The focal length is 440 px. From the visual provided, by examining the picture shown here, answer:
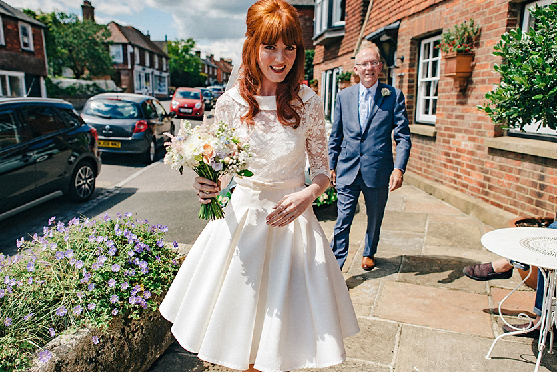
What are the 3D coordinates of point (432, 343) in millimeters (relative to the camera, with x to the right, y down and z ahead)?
(1116, 1141, 3180)

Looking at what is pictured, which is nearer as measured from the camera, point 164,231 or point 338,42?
point 164,231

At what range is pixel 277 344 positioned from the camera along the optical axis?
1.86 metres

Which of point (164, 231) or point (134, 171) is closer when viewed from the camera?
point (164, 231)

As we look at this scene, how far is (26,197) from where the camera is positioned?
20.1 feet

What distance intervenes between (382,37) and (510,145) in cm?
486

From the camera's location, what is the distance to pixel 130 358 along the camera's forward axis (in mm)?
2605

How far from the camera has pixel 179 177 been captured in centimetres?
1024

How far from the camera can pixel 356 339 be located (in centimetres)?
327

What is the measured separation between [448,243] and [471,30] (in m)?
3.24

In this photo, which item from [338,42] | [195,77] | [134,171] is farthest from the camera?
[195,77]

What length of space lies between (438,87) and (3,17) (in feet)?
95.2

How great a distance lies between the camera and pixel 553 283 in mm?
2712

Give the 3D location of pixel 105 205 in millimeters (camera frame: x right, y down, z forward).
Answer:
(-3024, 332, 7613)

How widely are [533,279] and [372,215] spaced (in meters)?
1.54

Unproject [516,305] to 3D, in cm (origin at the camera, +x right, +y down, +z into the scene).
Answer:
(201, 101, 372)

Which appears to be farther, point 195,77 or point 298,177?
point 195,77

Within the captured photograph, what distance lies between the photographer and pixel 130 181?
31.3ft

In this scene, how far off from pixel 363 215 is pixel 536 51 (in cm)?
348

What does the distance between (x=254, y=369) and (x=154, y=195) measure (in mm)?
6636

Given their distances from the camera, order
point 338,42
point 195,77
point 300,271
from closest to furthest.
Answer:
1. point 300,271
2. point 338,42
3. point 195,77

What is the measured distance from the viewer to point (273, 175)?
6.93ft

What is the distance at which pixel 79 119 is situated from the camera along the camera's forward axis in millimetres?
7804
